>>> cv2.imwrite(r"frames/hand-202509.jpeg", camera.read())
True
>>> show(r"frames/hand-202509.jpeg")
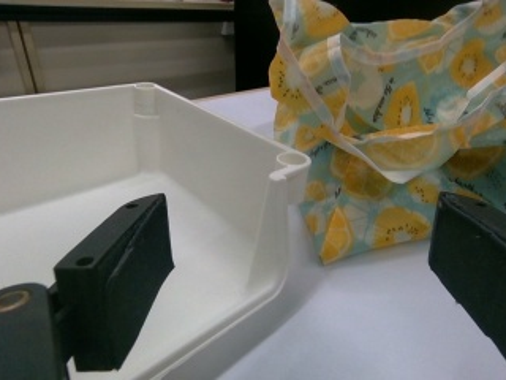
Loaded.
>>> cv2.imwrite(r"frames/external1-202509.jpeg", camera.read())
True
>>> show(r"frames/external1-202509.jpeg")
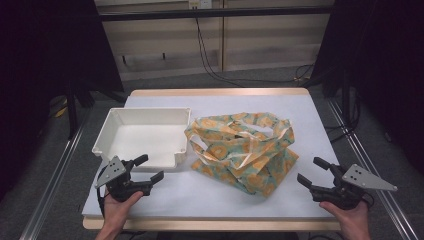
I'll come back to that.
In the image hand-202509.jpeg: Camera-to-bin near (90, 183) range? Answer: about 11.8 inches
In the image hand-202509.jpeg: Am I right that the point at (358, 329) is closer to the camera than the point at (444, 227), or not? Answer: no
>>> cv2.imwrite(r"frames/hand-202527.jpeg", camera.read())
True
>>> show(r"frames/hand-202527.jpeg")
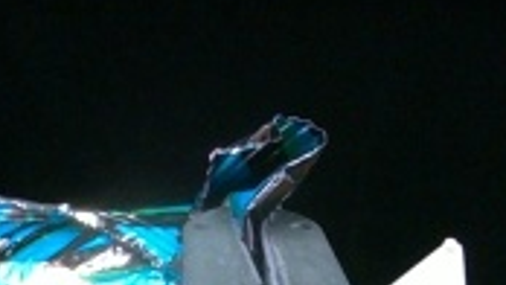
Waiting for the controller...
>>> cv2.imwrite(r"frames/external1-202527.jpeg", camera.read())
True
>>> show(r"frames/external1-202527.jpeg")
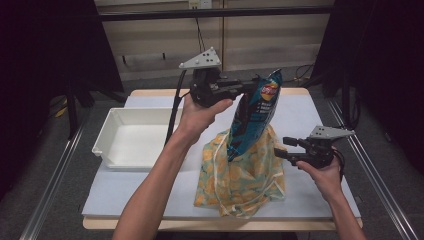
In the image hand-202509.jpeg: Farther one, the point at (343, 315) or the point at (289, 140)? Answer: the point at (289, 140)
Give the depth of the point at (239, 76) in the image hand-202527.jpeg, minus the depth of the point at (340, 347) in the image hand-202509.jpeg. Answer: 42.8 inches
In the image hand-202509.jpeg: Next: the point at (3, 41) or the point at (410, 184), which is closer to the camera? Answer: the point at (410, 184)
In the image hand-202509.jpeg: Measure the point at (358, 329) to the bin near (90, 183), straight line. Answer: about 9.5 inches
